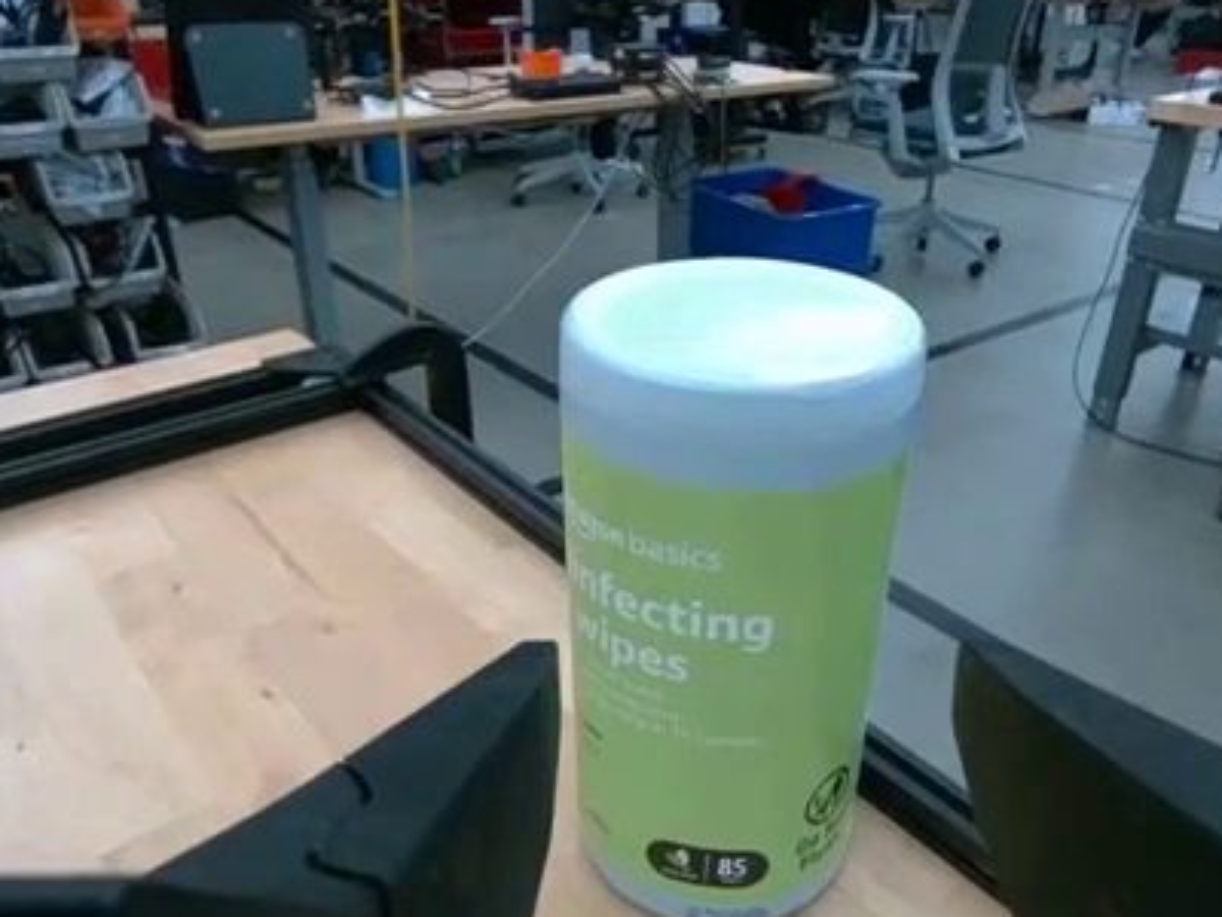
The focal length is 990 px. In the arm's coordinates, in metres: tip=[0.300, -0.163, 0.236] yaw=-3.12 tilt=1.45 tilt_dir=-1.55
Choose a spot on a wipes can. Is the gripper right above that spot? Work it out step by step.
Wipes can: at (740, 579)
Where the gripper would land: below the picture
Offset right in the picture ~ 0.010 m
Offset up in the picture ~ 0.143 m
Picture right, in the arm's axes = (cos(yaw), sin(yaw)) = (cos(-3.12), sin(-3.12)) = (-1.000, -0.022)
Picture up, in the arm's axes = (-sin(yaw), cos(yaw)) = (0.022, -1.000)
Move = offset right * picture right + offset up * picture up = 0.010 * (-1.000, -0.022) + 0.143 * (0.022, -1.000) = (-0.007, -0.143) m
New position = tip + move = (0.300, -0.163) + (-0.007, -0.143) = (0.293, -0.306) m
Distance to move = sqrt((-0.007)**2 + (-0.143)**2) = 0.143 m
Lined up (within 0.02 m)? 0.143 >= 0.02, so no
